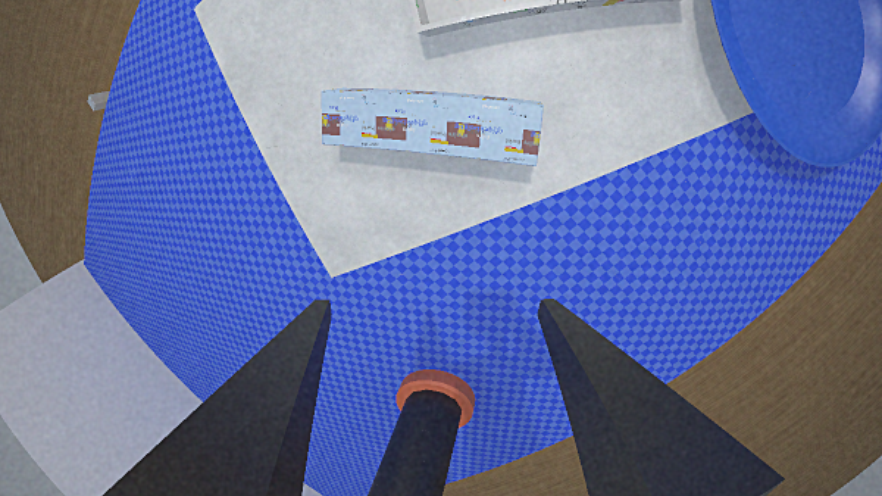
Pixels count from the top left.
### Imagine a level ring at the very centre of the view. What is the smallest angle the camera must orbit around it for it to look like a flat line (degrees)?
61 deg

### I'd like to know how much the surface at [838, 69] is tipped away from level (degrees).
0 deg

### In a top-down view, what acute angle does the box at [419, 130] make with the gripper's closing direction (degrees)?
1 deg

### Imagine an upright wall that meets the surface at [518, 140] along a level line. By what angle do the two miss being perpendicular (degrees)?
0 deg

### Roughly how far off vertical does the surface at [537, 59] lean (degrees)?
90 deg

